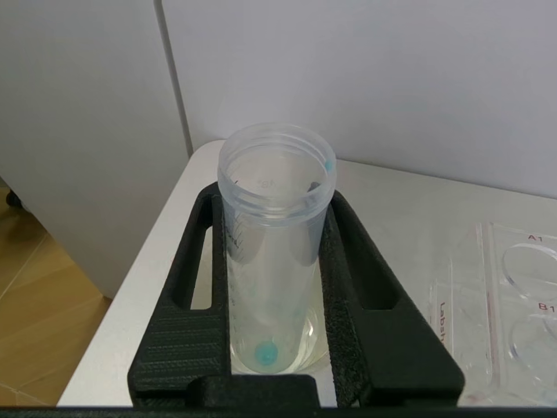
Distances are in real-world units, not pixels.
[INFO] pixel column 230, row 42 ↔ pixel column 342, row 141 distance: 12.0 centimetres
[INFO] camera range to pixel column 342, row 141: 32.1 centimetres
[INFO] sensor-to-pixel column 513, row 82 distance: 24.6 centimetres
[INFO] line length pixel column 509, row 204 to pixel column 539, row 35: 12.0 centimetres
